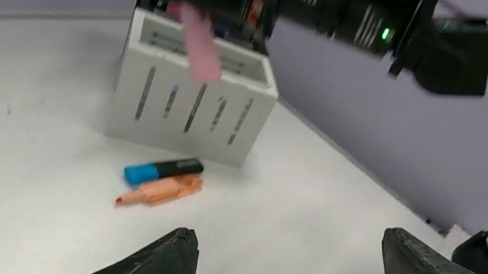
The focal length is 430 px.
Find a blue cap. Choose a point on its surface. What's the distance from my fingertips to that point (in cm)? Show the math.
Where the fingertips would meet: at (288, 235), depth ≈ 14.9 cm
Blue cap: at (136, 174), depth ≈ 49.9 cm
Forward = object depth - fingertip depth = 49.9 - 14.9 = 35.0 cm
Right of the fingertips ≈ -18.9 cm
Down from the fingertips ≈ -3.3 cm
Distance = √(forward² + right² + down²) = √(35.0² + (-18.9)² + (-3.3)²) = 39.9 cm
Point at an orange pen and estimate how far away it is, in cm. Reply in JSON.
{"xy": [170, 188], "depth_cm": 51.4}
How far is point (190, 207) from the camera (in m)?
0.52
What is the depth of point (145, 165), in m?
0.52
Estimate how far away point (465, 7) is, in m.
0.68
